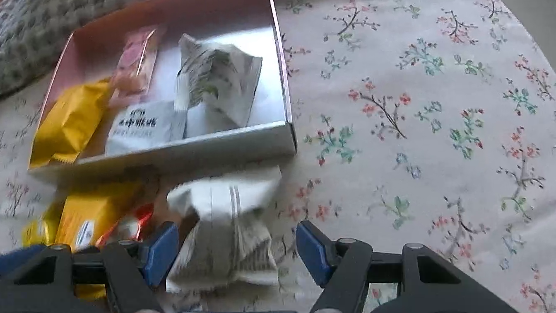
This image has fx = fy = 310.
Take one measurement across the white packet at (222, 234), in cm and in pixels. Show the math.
Actual size: about 7.6 cm
Endpoints: (222, 286), (224, 175)
Size in pixels = sqrt((224 - 222)^2 + (286 - 175)^2) = 111 px
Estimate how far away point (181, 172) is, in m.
0.253
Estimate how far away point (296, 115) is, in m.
0.248
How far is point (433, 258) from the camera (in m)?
0.073
